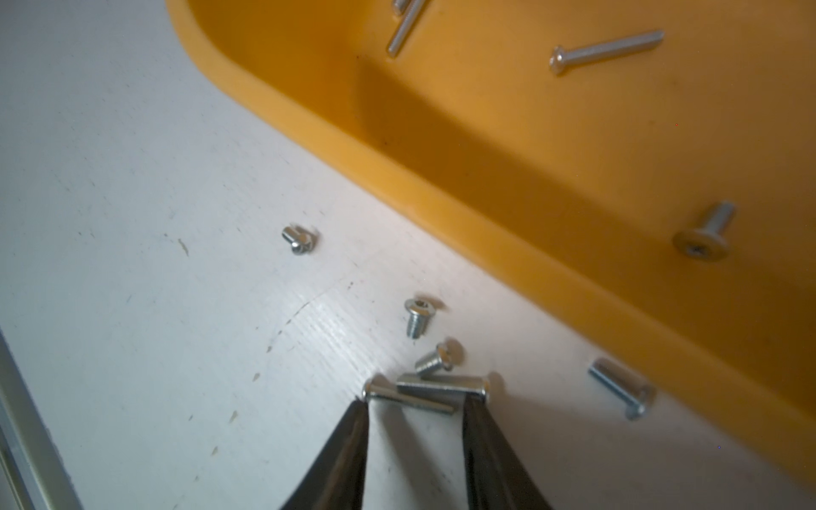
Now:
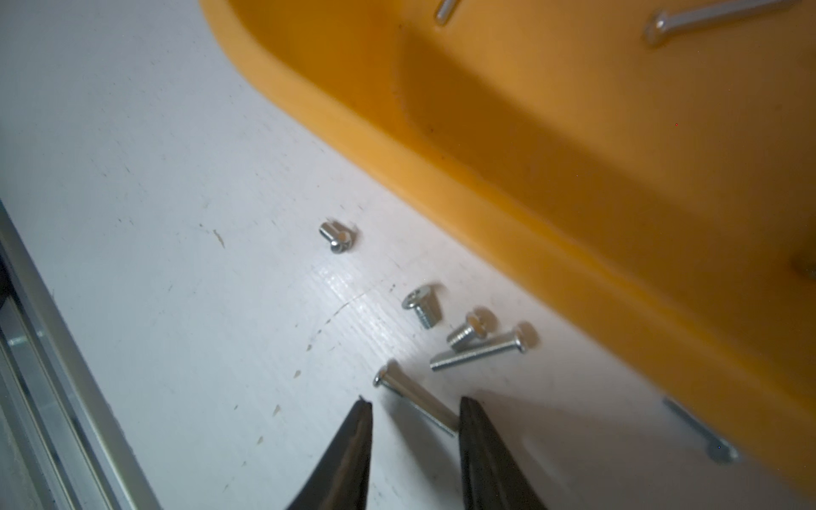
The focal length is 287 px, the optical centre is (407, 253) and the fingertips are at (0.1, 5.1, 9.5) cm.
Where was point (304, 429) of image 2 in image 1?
[261, 433]
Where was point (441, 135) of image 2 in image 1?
[394, 147]
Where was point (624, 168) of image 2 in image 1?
[545, 172]
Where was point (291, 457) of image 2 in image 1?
[247, 465]
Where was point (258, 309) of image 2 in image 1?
[219, 314]
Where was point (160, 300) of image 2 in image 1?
[116, 312]
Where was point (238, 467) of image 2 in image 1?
[190, 482]
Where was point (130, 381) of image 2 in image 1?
[75, 401]
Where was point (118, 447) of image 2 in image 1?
[54, 477]
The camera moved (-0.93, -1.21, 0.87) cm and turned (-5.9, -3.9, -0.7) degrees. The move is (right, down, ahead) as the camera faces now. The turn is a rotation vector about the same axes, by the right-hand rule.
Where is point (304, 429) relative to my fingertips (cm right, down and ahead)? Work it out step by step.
Same point in image 1: (261, 433)
Lens distortion: small
Without the rotation = (261, 433) rotated by (5.9, 3.9, 0.7) degrees = (290, 388)
Shift in y = 388 − 429 = -41 px
Pixels from centre = 388 − 253 = 135 px
Depth = (focal length × move down − pixels from centre × move ahead) ÷ shift = (287 × (-1.21) − 135 × 0.87) ÷ (-41) = (-347.27 − 117.45) ÷ (-41) = -464.72 ÷ (-41) = 11.3 cm
Right of the camera ≈ -4.1 cm
Down from the camera ≈ 6.5 cm
Offset = (right, down, depth) − fingertips = (-4.1, 6.5, 11.3) − (0.1, 5.1, 9.5) = (-4.2, 1.4, 1.8) cm
Between the fingers? no
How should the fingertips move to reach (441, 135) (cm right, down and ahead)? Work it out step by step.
Same point in image 1: (394, 147)
Lens distortion: small
Without the rotation = (394, 147) rotated by (5.9, 3.9, 0.7) degrees = (415, 112)
Shift in x = 415 − 441 = -26 px
Pixels from centre = 415 − 407 = 8 px
Depth = (focal length × move right − pixels from centre × move ahead) ÷ shift = (287 × (-0.93) − 8 × 0.87) ÷ (-26) = (-266.91 − 6.96) ÷ (-26) = -273.87 ÷ (-26) = 10.5 cm
Right of the camera ≈ 1.2 cm
Down from the camera ≈ -4.0 cm
Offset = (right, down, depth) − fingertips = (1.2, -4.0, 10.5) − (0.1, 5.1, 9.5) = (1.1, -9.1, 1.0) cm
Between the fingers? no
